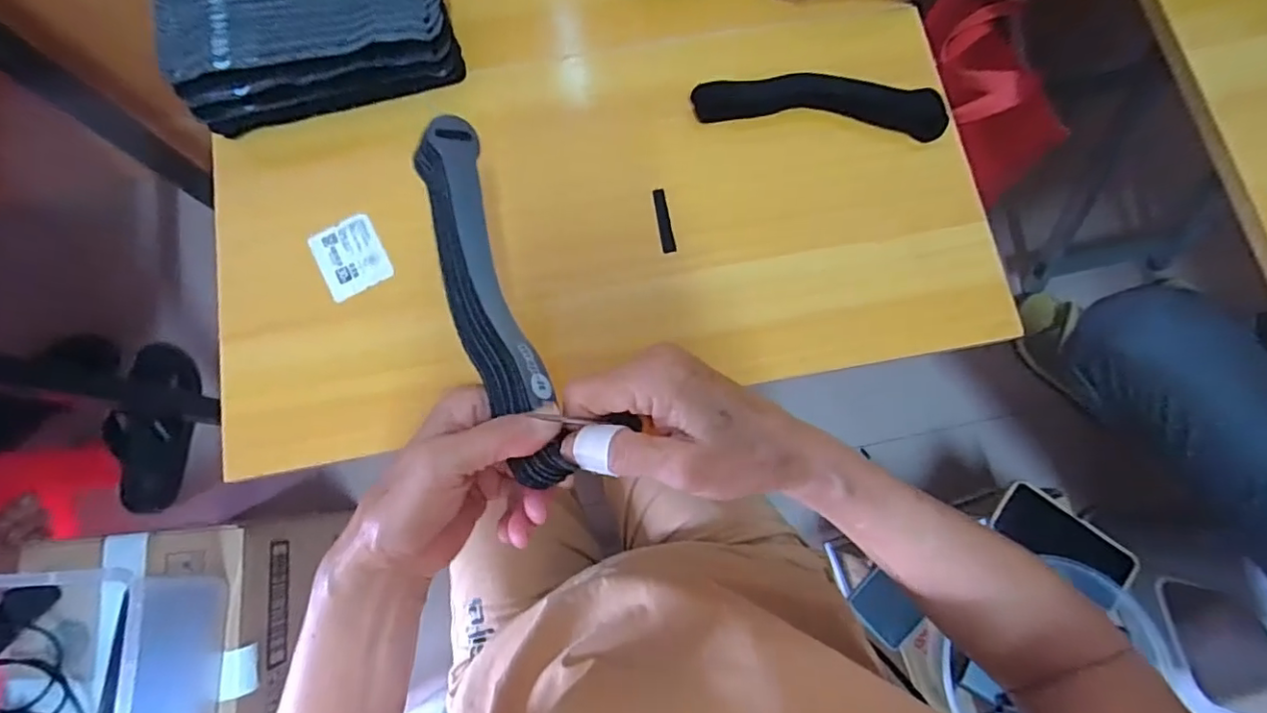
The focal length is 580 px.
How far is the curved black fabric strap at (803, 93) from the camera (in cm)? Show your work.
Endpoints: (691, 91), (947, 114)
Real size: about 20.6 cm
Size in the image = sqrt((947 - 691)^2 + (114 - 91)^2) = 257 px
Depth = focal length * real size / size in the image = 580 * 20.6 / 257 = 46.5 cm
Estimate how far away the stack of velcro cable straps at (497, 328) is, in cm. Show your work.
Endpoints: (431, 119), (544, 488)
Real size: about 19.0 cm
Size in the image = sqrt((544 - 431)^2 + (488 - 119)^2) = 386 px
Depth = focal length * real size / size in the image = 580 * 19.0 / 386 = 28.5 cm
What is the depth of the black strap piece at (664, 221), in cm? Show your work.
Endpoints: (658, 188), (670, 253)
Real size: about 5.2 cm
Size in the image = sqrt((670 - 658)^2 + (253 - 188)^2) = 66 px
Depth = focal length * real size / size in the image = 580 * 5.2 / 66 = 45.7 cm
